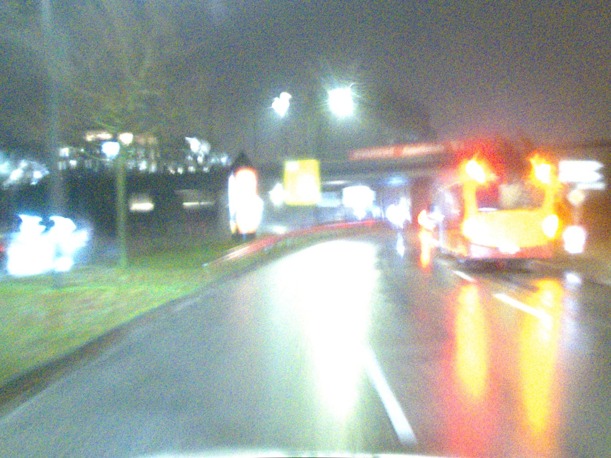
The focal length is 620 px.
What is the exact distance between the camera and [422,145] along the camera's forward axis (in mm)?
59347

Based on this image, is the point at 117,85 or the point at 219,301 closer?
the point at 219,301

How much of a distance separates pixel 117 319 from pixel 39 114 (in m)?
10.7

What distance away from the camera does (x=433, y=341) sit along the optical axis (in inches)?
311

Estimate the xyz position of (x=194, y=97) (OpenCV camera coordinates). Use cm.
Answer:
(-343, -386, 1896)

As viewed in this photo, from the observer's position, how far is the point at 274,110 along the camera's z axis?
45.6 m

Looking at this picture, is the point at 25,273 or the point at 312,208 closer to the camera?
the point at 25,273

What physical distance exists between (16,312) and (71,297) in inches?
68.6

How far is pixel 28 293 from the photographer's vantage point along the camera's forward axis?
1175 cm

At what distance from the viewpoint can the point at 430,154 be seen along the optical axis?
2320 inches

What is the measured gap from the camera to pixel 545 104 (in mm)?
21885

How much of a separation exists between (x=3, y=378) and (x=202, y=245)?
81.2 feet

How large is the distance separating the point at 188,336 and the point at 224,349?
1022 mm

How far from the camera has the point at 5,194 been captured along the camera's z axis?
110ft

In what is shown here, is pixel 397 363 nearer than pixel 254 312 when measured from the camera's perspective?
Yes

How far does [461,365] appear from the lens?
662 cm

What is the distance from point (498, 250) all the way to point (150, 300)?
37.6ft

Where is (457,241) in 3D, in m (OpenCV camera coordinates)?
(5.48, 0.42, 22.28)

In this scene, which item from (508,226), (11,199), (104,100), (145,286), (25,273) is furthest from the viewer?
(11,199)

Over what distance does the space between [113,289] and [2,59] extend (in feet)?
15.5

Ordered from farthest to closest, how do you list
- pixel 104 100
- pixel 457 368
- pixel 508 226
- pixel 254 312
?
pixel 508 226, pixel 104 100, pixel 254 312, pixel 457 368

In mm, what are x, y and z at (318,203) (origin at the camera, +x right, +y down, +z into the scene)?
(988, -1840, 45859)

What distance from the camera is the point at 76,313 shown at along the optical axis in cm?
897
